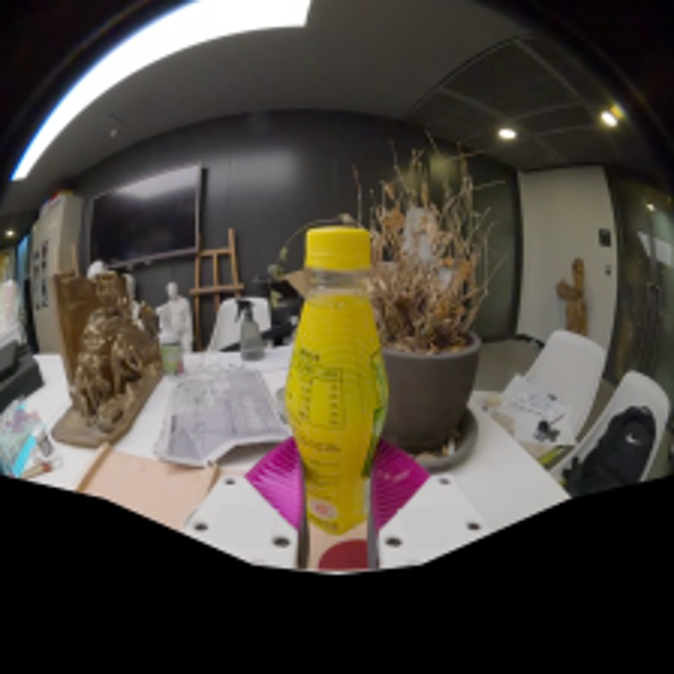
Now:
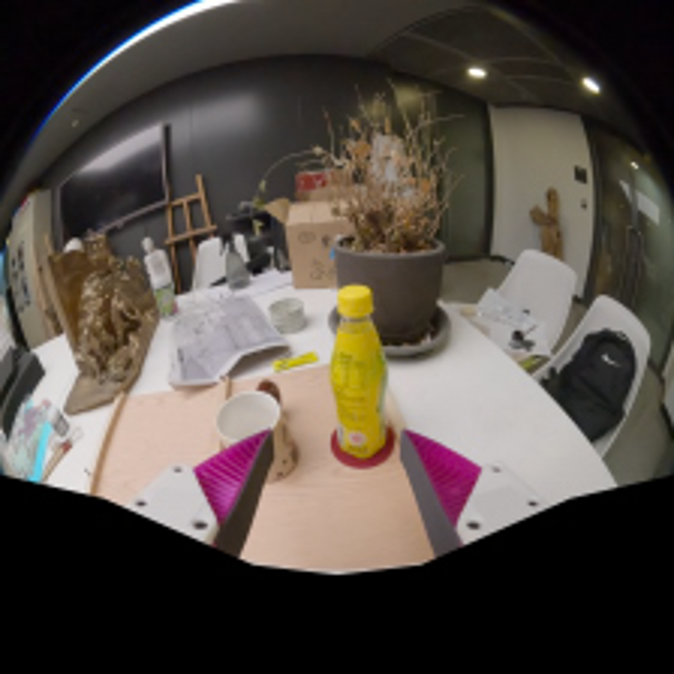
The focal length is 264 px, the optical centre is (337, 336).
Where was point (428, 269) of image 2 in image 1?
[461, 371]
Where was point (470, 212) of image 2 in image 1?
[498, 290]
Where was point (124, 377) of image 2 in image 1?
[112, 429]
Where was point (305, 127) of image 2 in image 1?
[340, 194]
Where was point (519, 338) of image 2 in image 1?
[544, 429]
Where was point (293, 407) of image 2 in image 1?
hidden
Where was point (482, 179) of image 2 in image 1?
[511, 254]
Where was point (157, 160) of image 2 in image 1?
[192, 204]
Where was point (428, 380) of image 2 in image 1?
[446, 498]
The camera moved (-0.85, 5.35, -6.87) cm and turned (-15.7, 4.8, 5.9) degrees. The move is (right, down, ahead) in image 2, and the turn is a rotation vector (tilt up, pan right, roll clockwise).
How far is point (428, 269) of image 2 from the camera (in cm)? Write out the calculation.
Match in image 1: (461, 371)
Lens distortion: too large to triangulate
Estimated depth: about 43.9 cm
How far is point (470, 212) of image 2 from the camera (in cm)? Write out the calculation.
Match in image 1: (498, 290)
Lens distortion: too large to triangulate
Estimated depth: about 305.8 cm
